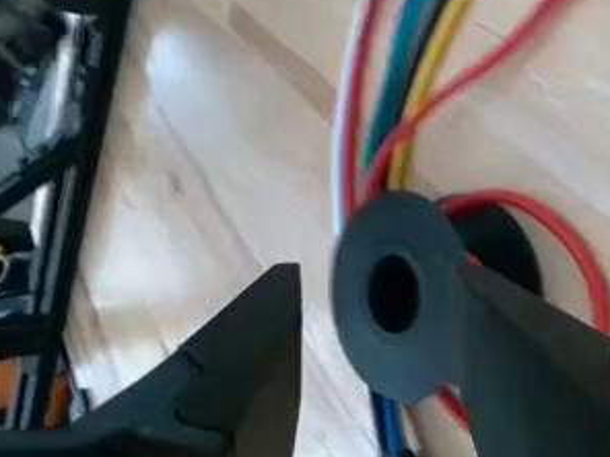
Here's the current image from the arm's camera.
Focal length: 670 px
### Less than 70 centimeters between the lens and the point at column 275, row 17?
Yes

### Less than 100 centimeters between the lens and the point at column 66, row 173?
Yes

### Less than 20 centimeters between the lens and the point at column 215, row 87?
No

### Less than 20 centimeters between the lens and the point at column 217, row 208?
No

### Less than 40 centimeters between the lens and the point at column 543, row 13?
Yes

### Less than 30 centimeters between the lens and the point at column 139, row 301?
No

